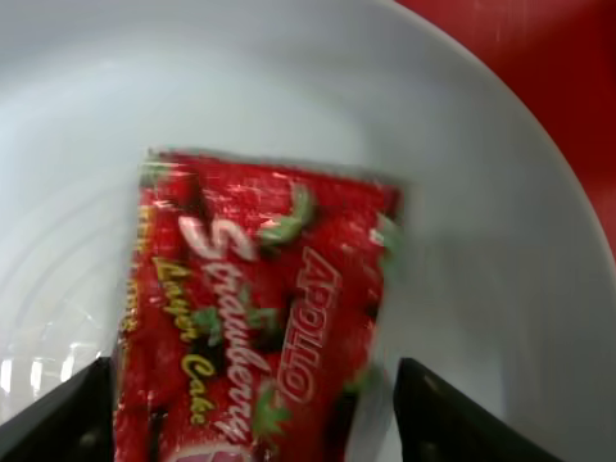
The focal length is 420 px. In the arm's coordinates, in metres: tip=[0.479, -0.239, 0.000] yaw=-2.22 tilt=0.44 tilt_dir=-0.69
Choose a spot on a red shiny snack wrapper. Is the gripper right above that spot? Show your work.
Red shiny snack wrapper: at (261, 308)
Spot straight below the gripper: (257, 379)
Offset right in the image ≈ 0.001 m
Offset up in the image ≈ 0.016 m
Image right, in the arm's axes = (cos(yaw), sin(yaw)) = (cos(-2.22), sin(-2.22)) = (-0.605, -0.797)
Image up, in the arm's axes = (-sin(yaw), cos(yaw)) = (0.797, -0.605)
Move = offset right × image right + offset up × image up = 0.001 × (-0.605, -0.797) + 0.016 × (0.797, -0.605) = (0.012, -0.010) m
New position = tip + move = (0.479, -0.239) + (0.012, -0.010) = (0.491, -0.249) m
Length of the move = √(0.012² + (-0.010)²) = 0.016 m
Lined up (within 0.02 m)? 0.016 < 0.02, so yes
